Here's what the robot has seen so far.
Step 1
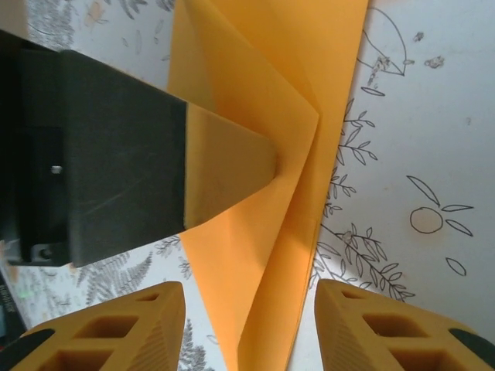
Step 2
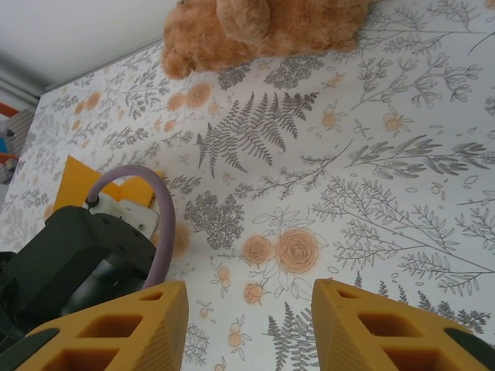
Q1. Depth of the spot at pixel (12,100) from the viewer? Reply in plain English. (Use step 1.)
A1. The distance from the camera to the spot at pixel (12,100) is 80 mm.

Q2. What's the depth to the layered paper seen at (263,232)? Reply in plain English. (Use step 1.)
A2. Along the camera's viewing axis, the layered paper seen at (263,232) is 124 mm out.

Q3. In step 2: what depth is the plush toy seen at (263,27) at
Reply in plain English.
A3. Looking through the camera, the plush toy seen at (263,27) is about 259 mm away.

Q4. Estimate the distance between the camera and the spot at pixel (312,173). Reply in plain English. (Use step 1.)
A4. The z-distance from the camera to the spot at pixel (312,173) is 110 mm.

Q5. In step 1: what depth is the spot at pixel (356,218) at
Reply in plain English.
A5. The distance from the camera to the spot at pixel (356,218) is 102 mm.

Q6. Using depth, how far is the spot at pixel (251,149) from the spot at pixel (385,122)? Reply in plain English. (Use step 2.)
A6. Between the spot at pixel (251,149) and the spot at pixel (385,122), the distance is 136 mm.

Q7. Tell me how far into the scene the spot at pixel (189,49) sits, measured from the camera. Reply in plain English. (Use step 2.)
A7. Relative to the camera, the spot at pixel (189,49) sits at a depth of 339 mm.

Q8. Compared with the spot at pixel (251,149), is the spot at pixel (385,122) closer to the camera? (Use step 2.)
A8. yes

